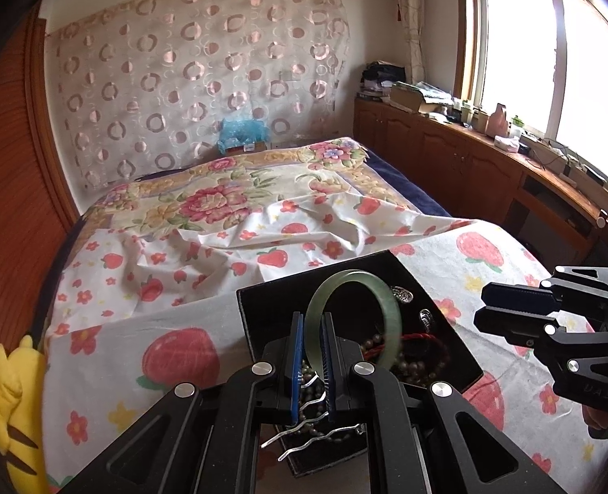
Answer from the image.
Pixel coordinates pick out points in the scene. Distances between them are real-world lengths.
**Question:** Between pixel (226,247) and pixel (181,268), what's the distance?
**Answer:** about 0.140 m

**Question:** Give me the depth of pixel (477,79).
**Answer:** about 1.220 m

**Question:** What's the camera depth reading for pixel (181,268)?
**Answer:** about 0.600 m

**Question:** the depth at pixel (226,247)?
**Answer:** about 0.678 m

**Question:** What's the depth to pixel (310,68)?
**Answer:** about 1.566 m

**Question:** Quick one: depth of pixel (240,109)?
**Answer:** about 1.646 m

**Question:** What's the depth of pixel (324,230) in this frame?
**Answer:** about 0.753 m

